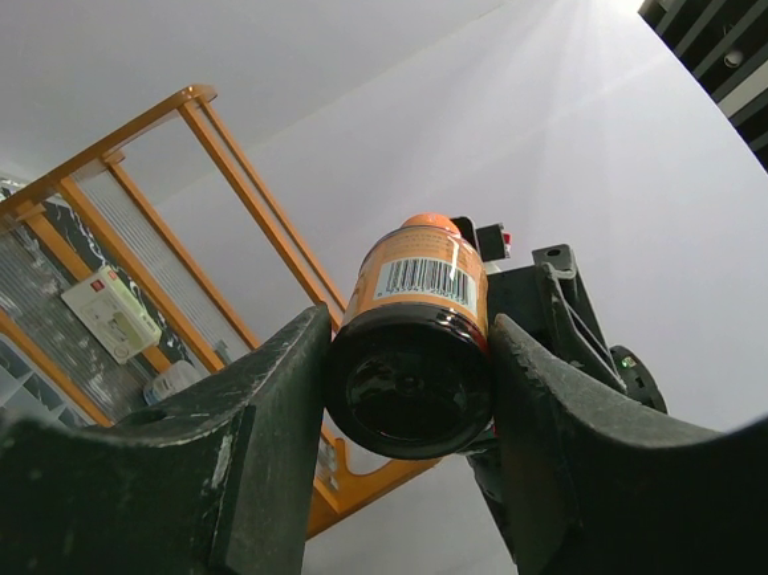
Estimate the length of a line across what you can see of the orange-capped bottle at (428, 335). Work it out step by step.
Physical size ≈ 3.7 cm
Edge pixels: (335, 341), (486, 332)
Size in pixels = √((486 − 335)² + (341 − 332)²) = 151 px
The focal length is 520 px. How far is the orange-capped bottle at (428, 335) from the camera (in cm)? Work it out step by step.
Distance = focal length × physical size ÷ size in pixels = 520 × 3.7 ÷ 151 = 12.7 cm
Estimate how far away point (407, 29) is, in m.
0.881
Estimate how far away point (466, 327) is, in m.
0.124
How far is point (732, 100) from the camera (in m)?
2.562
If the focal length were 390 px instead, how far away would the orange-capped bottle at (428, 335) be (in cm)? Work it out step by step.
Distance = focal length × physical size ÷ size in pixels = 390 × 3.7 ÷ 151 = 9.6 cm
